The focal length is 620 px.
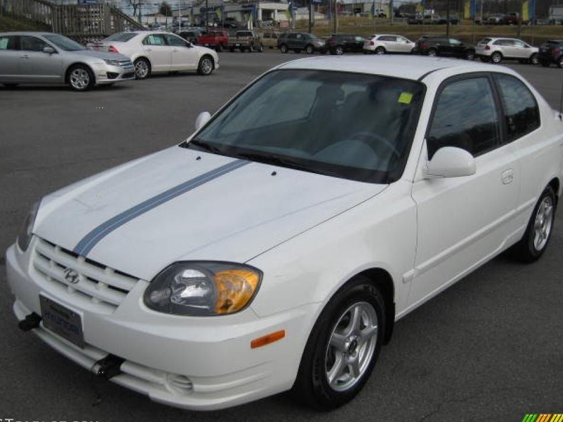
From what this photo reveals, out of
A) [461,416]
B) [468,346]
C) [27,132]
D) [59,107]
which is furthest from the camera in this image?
[59,107]

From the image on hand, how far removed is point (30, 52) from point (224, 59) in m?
19.3

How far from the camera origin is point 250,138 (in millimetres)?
3899

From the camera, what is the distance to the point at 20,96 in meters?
15.4

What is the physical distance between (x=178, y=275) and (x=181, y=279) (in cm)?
2

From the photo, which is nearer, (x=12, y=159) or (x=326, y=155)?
(x=326, y=155)

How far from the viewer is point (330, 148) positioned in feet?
11.8

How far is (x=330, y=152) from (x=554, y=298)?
6.94 feet

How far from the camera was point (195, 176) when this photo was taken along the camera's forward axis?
11.4 feet

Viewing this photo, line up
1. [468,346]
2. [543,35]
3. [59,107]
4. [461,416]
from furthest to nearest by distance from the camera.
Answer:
[543,35] > [59,107] > [468,346] > [461,416]

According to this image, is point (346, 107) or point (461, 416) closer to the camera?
point (461, 416)

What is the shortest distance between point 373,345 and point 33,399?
5.63 ft

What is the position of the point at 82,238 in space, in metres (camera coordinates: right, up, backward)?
(-0.93, -0.13, -2.91)

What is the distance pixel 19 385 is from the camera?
3153mm

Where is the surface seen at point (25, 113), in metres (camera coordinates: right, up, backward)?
(-5.19, 1.98, -12.65)

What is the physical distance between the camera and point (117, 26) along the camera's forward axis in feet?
120

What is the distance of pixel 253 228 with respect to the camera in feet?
9.22

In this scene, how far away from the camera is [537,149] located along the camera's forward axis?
4.64 meters

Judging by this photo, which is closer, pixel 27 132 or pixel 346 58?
pixel 346 58

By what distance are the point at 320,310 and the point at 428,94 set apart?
5.30 ft

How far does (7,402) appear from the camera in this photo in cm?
301

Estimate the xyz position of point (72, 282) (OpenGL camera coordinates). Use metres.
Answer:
(-0.94, -0.32, -2.80)

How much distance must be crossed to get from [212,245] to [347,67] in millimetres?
1888
